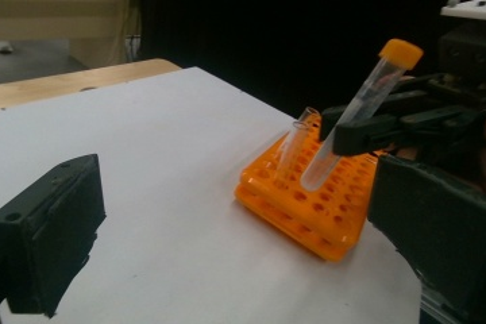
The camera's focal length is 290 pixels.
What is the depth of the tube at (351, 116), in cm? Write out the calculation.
Real span ≈ 11.1 cm
Edges: (301, 182), (408, 44)
Apparent span = √((408 - 301)² + (182 - 44)²) = 175 px
Depth = focal length × real span / apparent span = 290 × 11.1 / 175 = 18.4 cm
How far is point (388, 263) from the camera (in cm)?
31.6
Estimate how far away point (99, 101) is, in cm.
43.7
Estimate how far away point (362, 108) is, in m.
0.194
